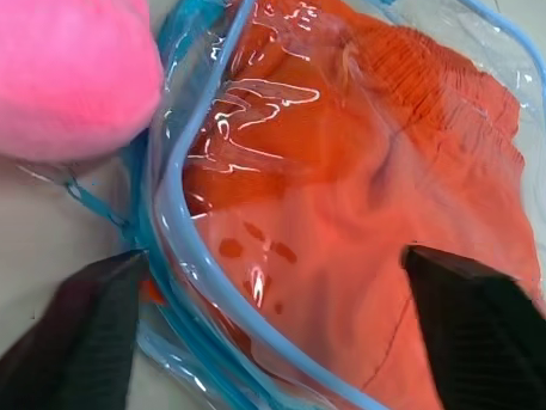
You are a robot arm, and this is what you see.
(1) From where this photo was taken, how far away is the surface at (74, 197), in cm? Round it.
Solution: 12 cm
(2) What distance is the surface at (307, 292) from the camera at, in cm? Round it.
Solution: 11 cm
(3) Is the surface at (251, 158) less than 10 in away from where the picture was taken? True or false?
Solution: true
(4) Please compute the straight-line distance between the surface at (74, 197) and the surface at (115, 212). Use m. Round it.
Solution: 0.01 m
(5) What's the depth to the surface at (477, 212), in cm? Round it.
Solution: 18 cm
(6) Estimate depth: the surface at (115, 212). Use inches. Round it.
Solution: 5 in
